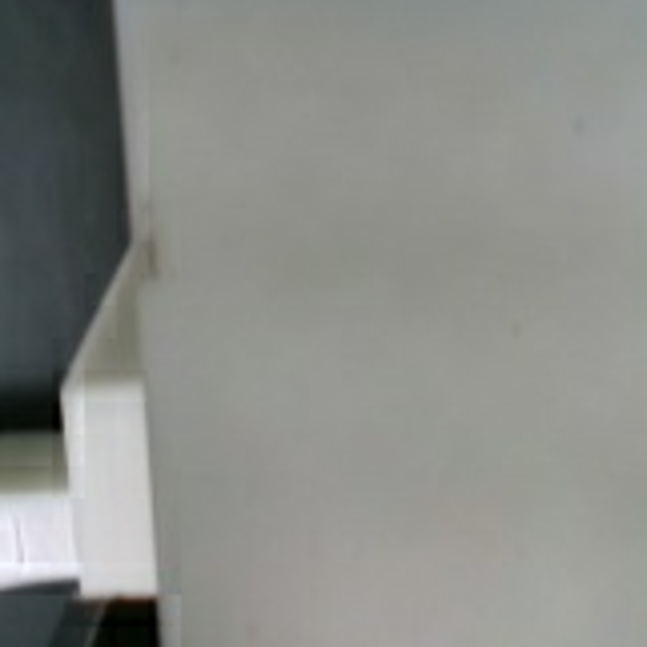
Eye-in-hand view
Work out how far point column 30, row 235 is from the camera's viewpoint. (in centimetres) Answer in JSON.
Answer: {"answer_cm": 25.0}
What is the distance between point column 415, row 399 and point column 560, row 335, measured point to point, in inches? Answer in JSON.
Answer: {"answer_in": 0.6}
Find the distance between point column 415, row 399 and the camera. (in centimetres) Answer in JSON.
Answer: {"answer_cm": 7.0}
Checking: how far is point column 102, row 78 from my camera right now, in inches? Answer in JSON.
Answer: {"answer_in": 9.4}
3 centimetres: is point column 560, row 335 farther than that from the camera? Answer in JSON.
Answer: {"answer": true}
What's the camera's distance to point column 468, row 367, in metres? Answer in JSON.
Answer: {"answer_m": 0.069}
